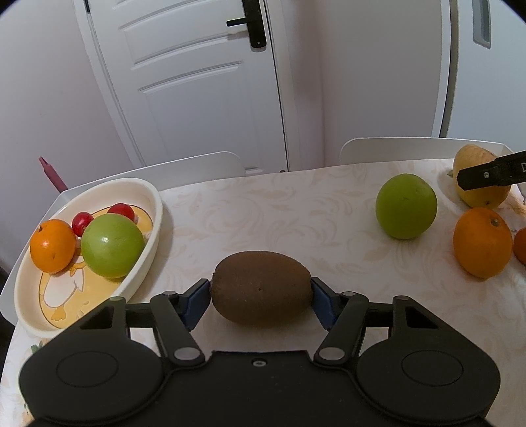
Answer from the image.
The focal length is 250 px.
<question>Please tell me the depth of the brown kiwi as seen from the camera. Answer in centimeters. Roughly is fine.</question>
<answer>Roughly 12cm.</answer>
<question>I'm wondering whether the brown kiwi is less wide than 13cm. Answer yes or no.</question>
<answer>Yes.</answer>
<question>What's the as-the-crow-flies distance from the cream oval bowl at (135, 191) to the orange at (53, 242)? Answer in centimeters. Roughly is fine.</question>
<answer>Roughly 11cm.</answer>
